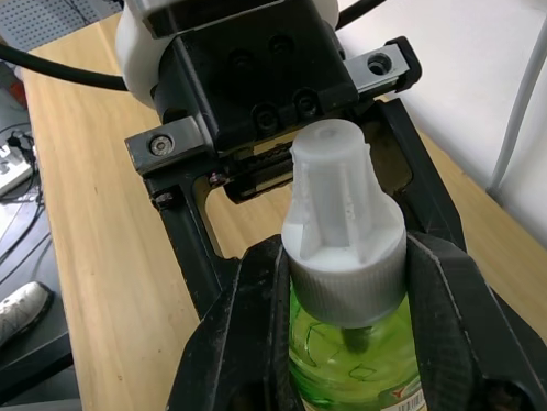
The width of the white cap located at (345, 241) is 2.5 cm.
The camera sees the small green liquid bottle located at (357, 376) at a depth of 9.7 cm.
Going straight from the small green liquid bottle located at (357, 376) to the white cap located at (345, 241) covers 3.5 cm.
